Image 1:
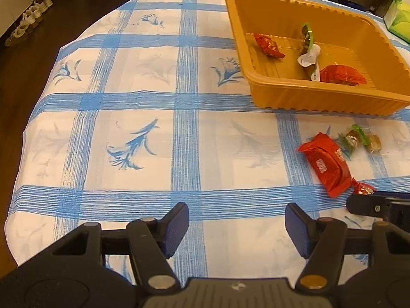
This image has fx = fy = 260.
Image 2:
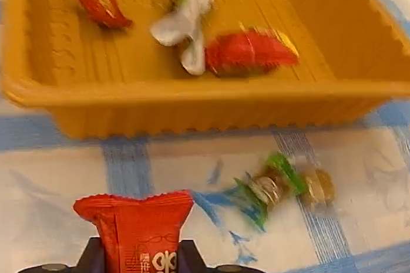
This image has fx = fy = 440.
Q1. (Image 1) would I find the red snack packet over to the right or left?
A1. right

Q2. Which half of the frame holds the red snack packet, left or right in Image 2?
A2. left

